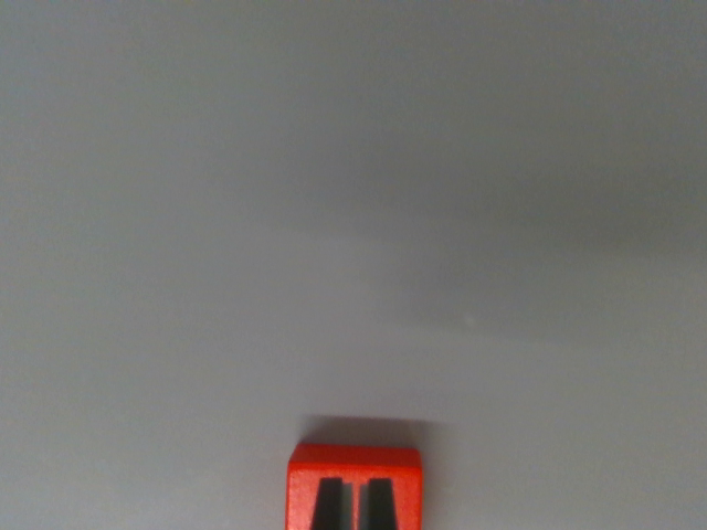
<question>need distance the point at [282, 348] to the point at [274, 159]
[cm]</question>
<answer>Roughly 6.7 cm.</answer>
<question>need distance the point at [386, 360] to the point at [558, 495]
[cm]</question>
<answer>Roughly 7.6 cm.</answer>
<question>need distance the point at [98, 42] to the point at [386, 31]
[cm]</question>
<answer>Roughly 10.0 cm.</answer>
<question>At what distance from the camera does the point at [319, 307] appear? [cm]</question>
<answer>About 23.7 cm.</answer>
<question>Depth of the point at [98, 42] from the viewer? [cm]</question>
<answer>It's about 23.8 cm away.</answer>
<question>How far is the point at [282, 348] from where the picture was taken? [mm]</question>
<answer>The depth is 238 mm.</answer>
